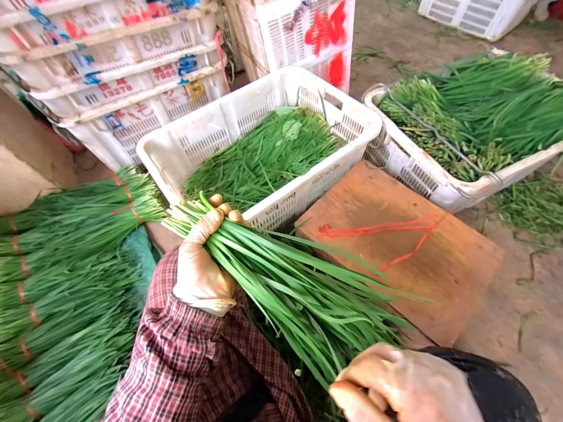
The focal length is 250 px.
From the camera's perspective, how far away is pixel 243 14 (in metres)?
0.933

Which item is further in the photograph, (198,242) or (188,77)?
(188,77)

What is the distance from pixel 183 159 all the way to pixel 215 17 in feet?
1.706

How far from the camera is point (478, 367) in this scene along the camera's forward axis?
0.369 meters

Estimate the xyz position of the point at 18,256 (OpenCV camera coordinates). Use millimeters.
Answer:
(-892, 154, 853)

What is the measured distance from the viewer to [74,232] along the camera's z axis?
915 mm

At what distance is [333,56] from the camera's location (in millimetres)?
1039

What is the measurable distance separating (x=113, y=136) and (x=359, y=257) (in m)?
0.980

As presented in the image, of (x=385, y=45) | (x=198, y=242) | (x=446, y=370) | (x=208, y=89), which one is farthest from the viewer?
(x=385, y=45)

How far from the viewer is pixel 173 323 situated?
0.283 meters

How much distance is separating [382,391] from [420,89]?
902 millimetres

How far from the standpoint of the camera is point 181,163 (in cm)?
91.4

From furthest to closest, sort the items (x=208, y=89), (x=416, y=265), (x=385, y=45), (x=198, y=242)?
(x=385, y=45) → (x=208, y=89) → (x=416, y=265) → (x=198, y=242)

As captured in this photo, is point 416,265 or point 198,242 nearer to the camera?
point 198,242

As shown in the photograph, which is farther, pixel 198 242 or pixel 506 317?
pixel 506 317

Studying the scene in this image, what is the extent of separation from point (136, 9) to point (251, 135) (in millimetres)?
497

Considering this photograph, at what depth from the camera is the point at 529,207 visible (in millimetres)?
953

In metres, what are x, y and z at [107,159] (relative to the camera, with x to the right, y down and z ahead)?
(-0.708, -0.210, 1.022)

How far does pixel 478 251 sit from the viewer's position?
643mm

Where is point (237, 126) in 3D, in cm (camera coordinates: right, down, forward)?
(-17.0, -32.7, 97.2)

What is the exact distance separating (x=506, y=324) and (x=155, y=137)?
4.084 ft

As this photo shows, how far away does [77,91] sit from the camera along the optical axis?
776mm

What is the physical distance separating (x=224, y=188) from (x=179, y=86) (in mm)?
440
